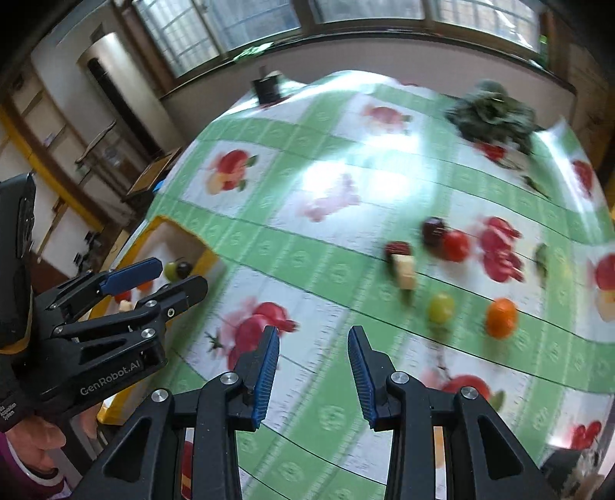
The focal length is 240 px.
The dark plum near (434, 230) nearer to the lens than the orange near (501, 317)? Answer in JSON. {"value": false}
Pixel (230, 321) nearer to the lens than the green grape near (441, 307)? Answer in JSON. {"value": false}
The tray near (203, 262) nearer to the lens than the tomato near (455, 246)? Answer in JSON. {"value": false}
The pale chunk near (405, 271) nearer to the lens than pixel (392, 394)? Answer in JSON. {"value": false}
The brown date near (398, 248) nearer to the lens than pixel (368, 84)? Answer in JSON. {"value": true}
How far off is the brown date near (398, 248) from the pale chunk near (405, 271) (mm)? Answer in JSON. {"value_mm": 32}
